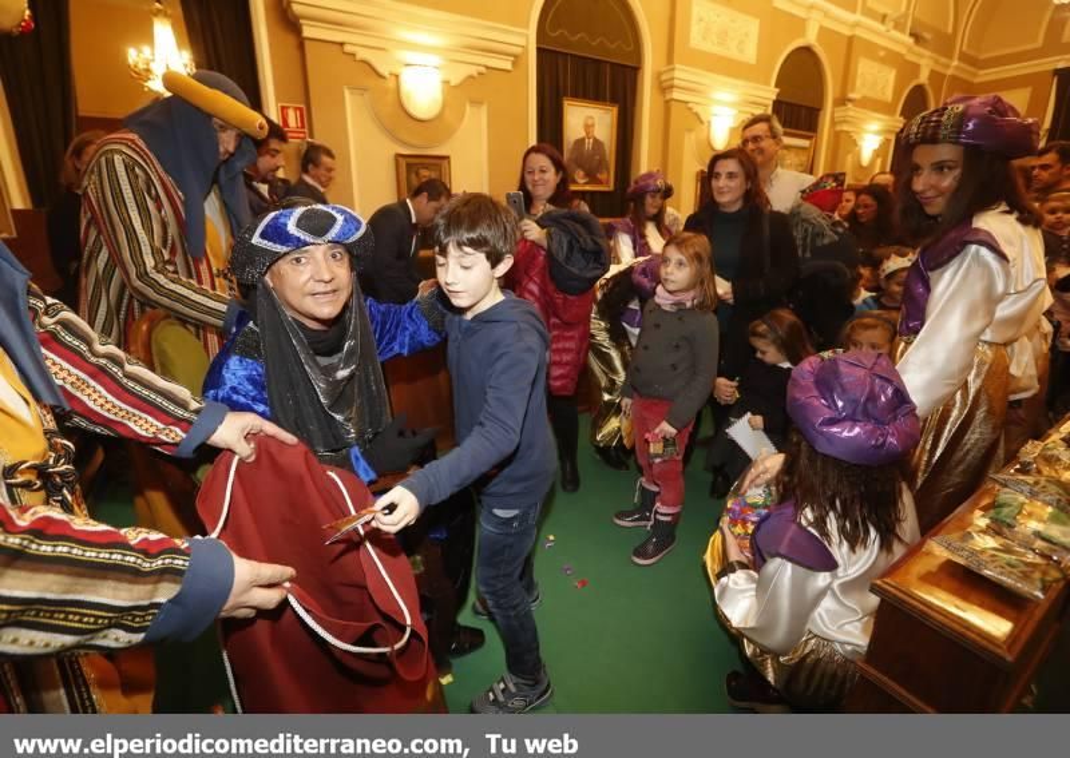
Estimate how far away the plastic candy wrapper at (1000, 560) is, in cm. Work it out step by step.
Opposite edges: (936, 536), (1048, 589)
Actual size: about 26.9 cm
Apparent size = sqrt((1048 - 936)^2 + (589 - 536)^2) = 124 px
Focal length: about 520 px
Depth = focal length * actual size / apparent size = 520 * 26.9 / 124 = 112.8 cm
